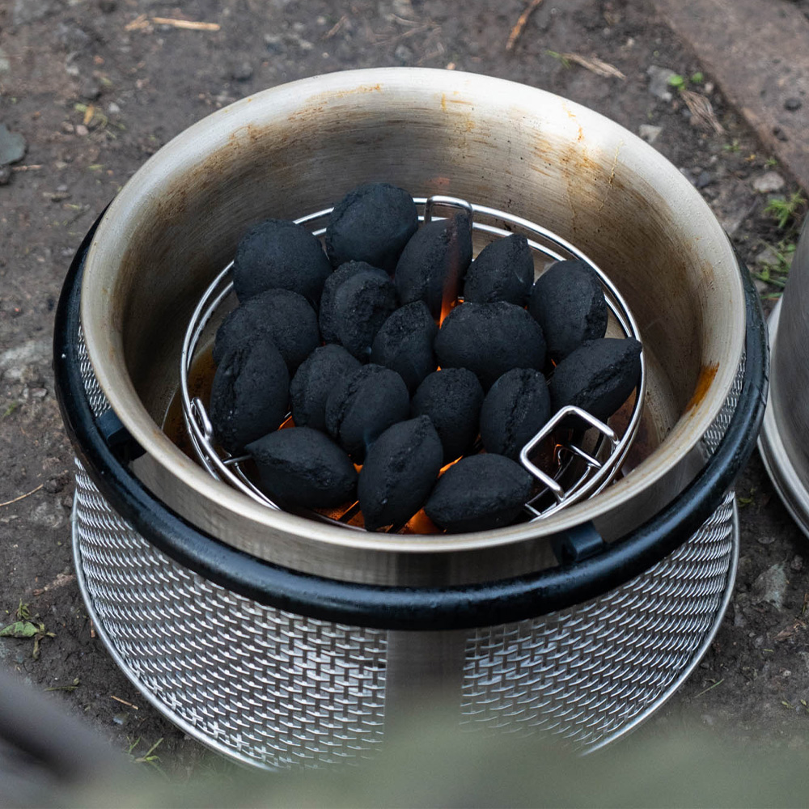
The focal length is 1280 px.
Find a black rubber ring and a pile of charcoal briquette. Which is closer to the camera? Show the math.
Black rubber ring: pixel (379, 596), depth ≈ 50.4 cm
Pile of charcoal briquette: pixel (395, 357), depth ≈ 59.8 cm
Comparison: 50.4 < 59.8
Closer: black rubber ring
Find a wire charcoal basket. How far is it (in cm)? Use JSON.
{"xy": [568, 451], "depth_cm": 61.8}
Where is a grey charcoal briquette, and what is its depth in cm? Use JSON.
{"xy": [248, 395], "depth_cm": 58.0}
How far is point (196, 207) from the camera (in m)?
0.64
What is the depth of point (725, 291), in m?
0.57
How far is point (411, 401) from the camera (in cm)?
60.4
